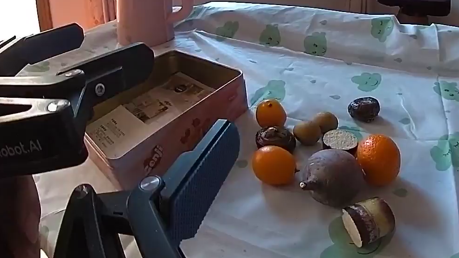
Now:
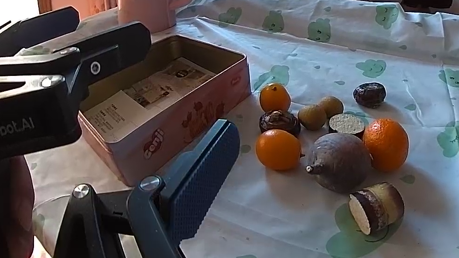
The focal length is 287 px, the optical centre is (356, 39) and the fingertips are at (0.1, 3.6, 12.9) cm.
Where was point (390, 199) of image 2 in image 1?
[381, 213]
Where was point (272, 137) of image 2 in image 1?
[267, 153]
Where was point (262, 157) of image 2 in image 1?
[258, 172]
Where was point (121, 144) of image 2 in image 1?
[122, 160]
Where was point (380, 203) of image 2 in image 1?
[371, 217]
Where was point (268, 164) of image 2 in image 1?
[264, 179]
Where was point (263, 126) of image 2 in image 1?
[260, 142]
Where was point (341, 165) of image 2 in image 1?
[334, 181]
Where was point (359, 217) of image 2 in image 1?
[352, 230]
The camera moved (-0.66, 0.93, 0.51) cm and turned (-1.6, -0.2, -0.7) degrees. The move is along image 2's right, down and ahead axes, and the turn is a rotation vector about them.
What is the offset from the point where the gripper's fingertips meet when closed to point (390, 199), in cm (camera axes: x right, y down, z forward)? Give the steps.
Match in image 1: (381, 213)
Lens distortion: too large to triangulate
Estimated depth ≈ 17.2 cm
Right of the camera ≈ 2.3 cm
Down from the camera ≈ 10.8 cm
Offset = (right, down, depth) - fingertips = (2.3, 10.8, 17.2) - (0.1, 3.6, 12.9) = (2.2, 7.2, 4.3) cm
Would the fingertips close on that exact spot? no
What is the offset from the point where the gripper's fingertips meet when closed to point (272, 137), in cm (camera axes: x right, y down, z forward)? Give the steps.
Match in image 1: (267, 153)
Lens distortion: too large to triangulate
Estimated depth ≈ 21.9 cm
Right of the camera ≈ -7.0 cm
Down from the camera ≈ 8.1 cm
Offset = (right, down, depth) - fingertips = (-7.0, 8.1, 21.9) - (0.1, 3.6, 12.9) = (-7.1, 4.5, 9.0) cm
Would the fingertips close on that exact spot? no
